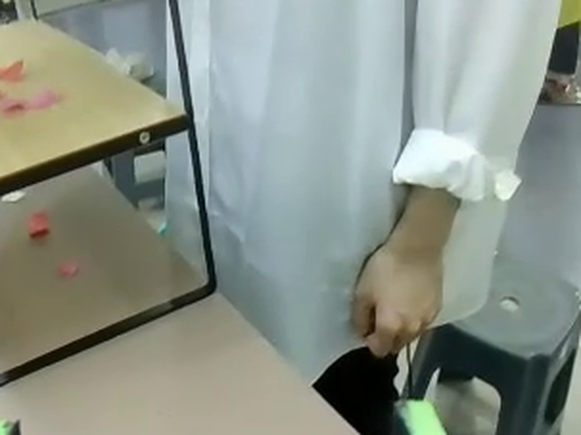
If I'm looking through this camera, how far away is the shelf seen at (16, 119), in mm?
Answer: 506
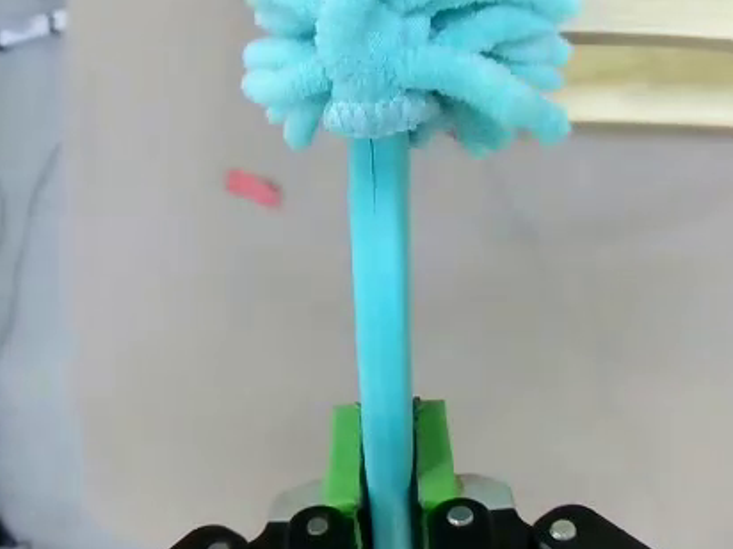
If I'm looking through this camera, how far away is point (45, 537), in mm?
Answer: 1749
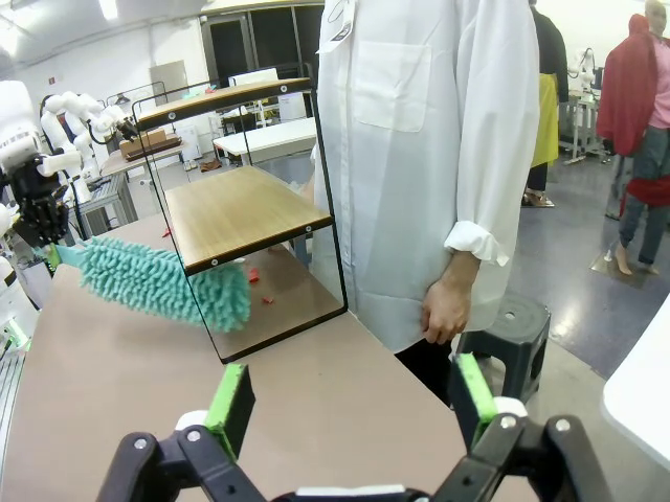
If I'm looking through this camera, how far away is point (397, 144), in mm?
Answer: 536
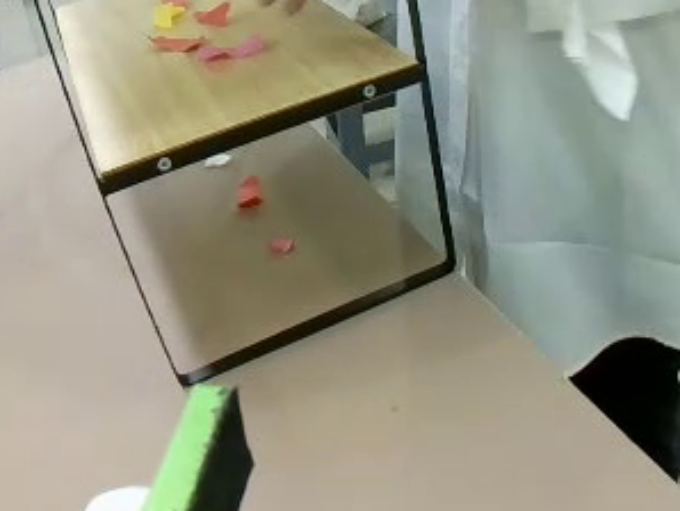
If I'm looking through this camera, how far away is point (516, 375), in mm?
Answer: 490
